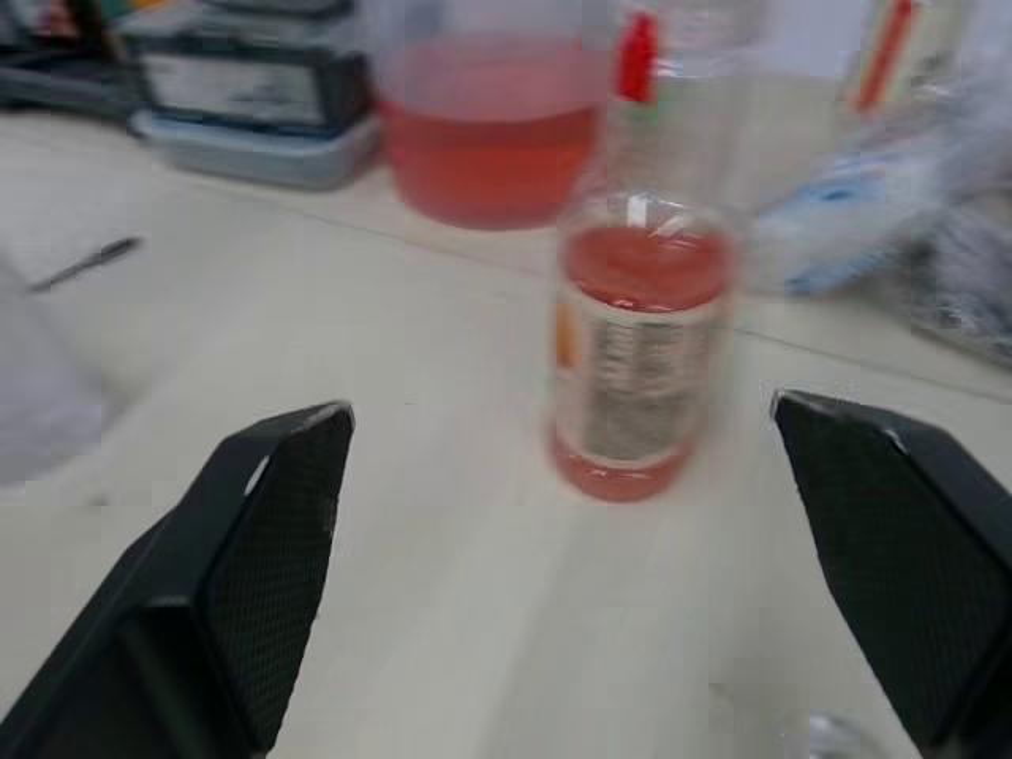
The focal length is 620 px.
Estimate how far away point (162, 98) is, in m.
0.451
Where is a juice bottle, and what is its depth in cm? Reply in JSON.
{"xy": [649, 252], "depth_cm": 18.2}
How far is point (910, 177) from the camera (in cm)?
29.0
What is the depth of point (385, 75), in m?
0.365
